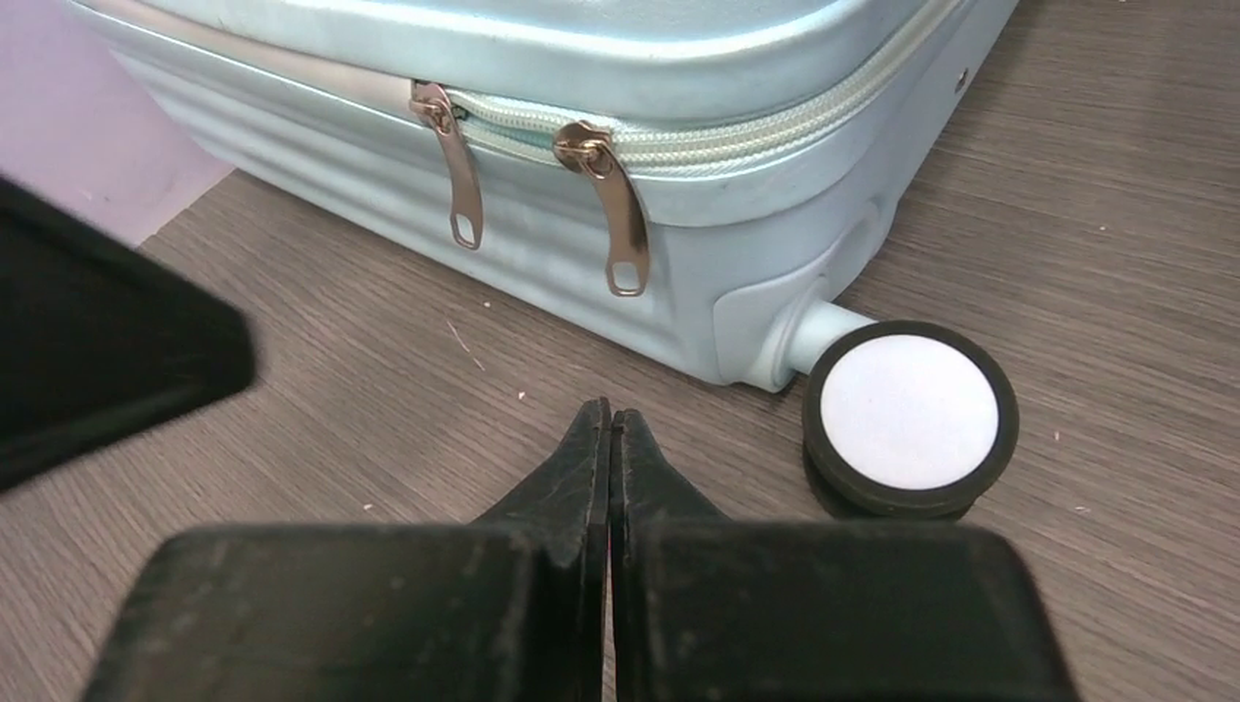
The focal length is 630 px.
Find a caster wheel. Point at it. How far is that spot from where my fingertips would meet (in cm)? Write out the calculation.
Where the fingertips would meet: pixel (610, 425), depth ~ 14.9 cm
Caster wheel: pixel (910, 416), depth ~ 16.9 cm
Forward = object depth - fingertip depth = 16.9 - 14.9 = 2.0 cm
Right of the fingertips ~ 8.0 cm
Down from the fingertips ~ 0.0 cm
Distance = sqrt(forward**2 + right**2 + down**2) = sqrt(2.0**2 + 8.0**2 + 0.0**2) = 8.2 cm
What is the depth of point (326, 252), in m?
0.339
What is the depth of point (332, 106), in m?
0.198
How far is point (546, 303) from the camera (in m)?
0.257
